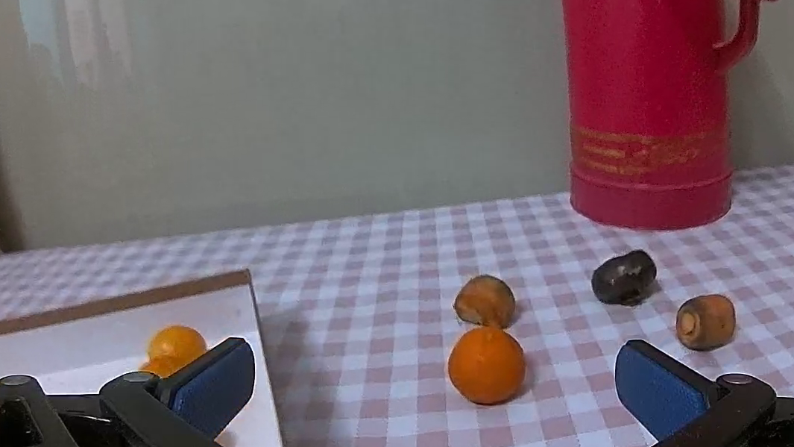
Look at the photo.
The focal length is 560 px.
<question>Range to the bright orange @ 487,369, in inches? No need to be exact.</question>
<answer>Somewhere near 10 inches.</answer>
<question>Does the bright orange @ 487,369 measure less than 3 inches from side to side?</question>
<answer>Yes</answer>
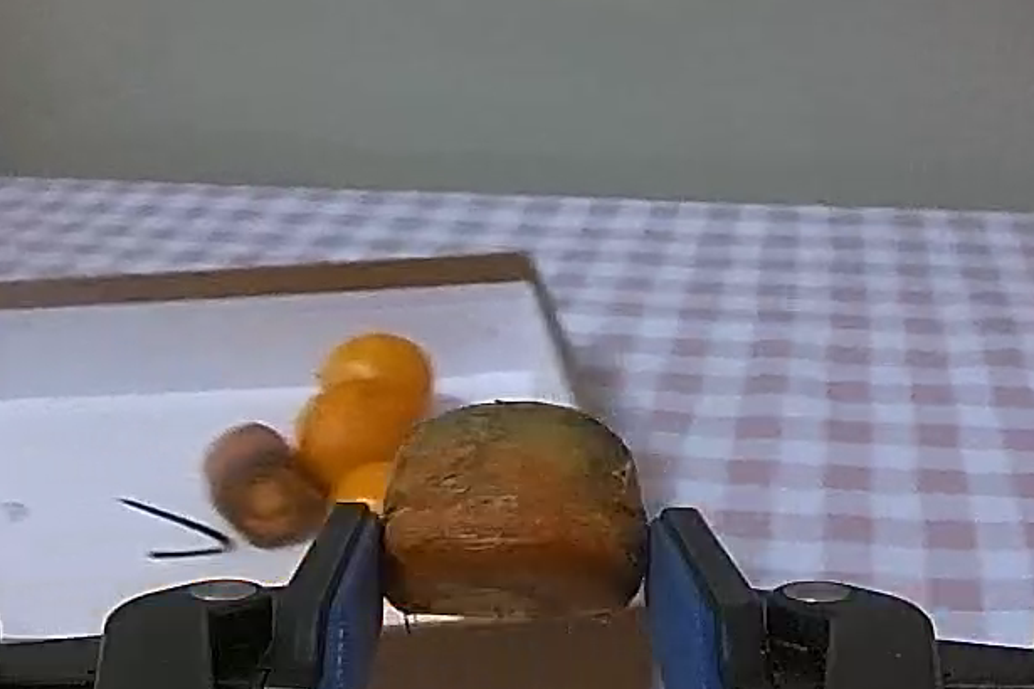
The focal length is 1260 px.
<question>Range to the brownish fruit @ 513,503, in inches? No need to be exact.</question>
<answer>Somewhere near 6 inches.</answer>
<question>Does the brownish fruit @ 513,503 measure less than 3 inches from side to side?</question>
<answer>Yes</answer>
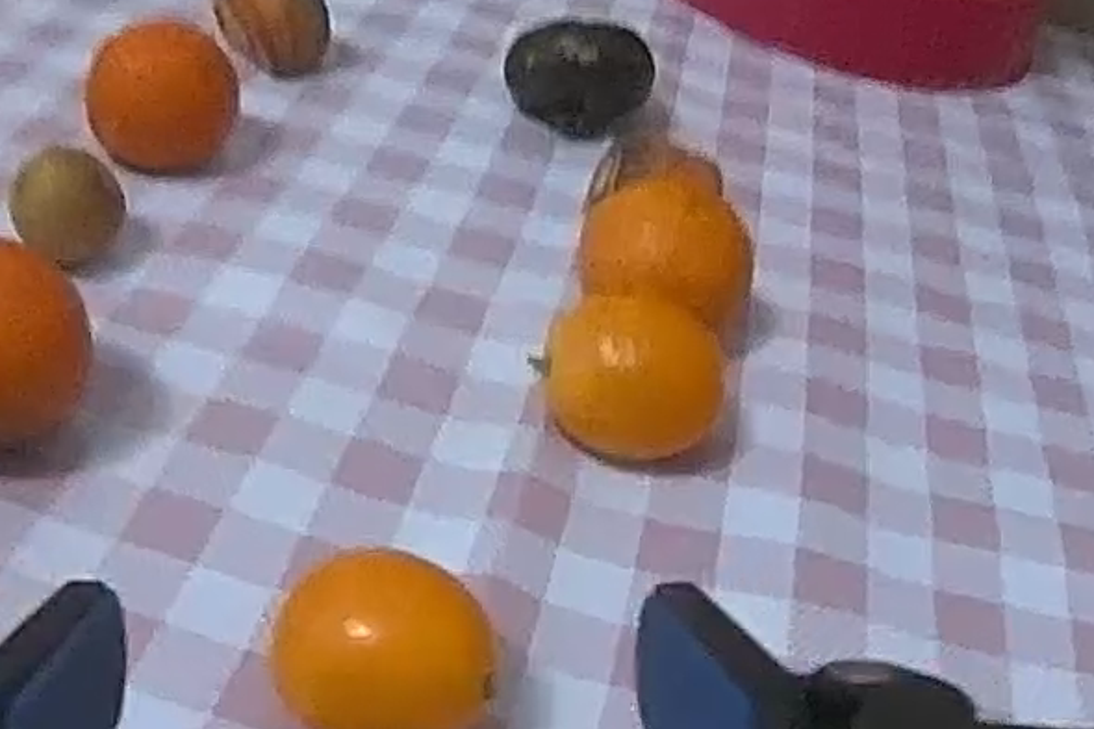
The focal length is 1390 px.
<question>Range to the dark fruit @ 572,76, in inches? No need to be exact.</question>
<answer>Somewhere near 15 inches.</answer>
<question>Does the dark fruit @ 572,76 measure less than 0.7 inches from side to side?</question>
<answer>No</answer>
